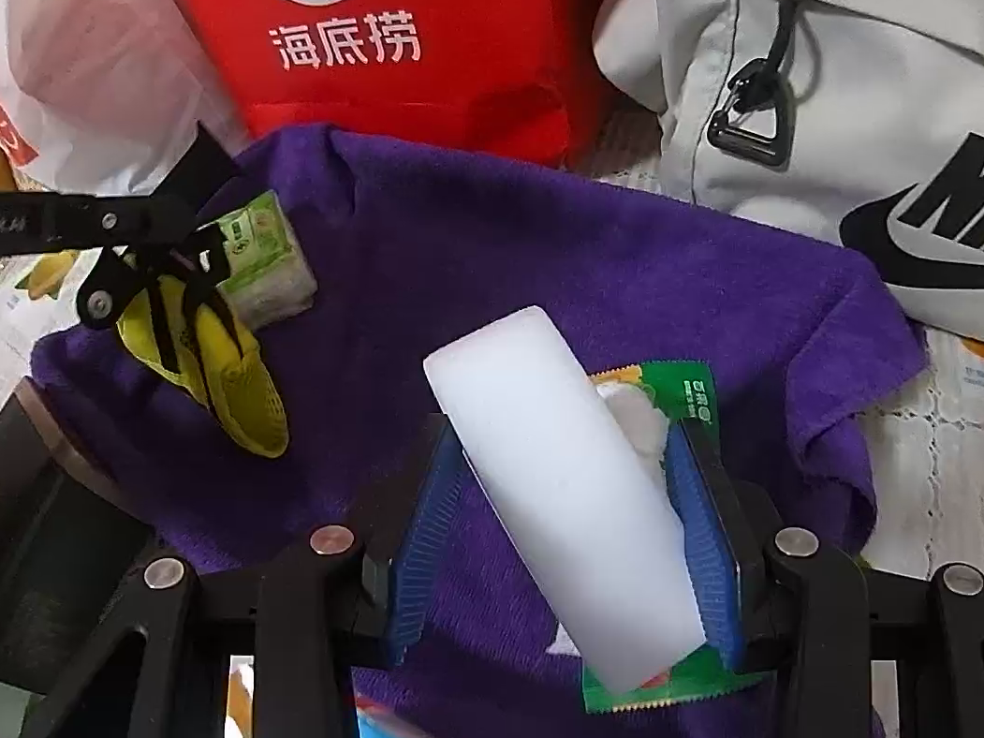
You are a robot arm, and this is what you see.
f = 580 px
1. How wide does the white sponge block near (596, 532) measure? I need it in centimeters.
2.9 cm
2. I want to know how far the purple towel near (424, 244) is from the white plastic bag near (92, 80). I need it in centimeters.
25.2 cm
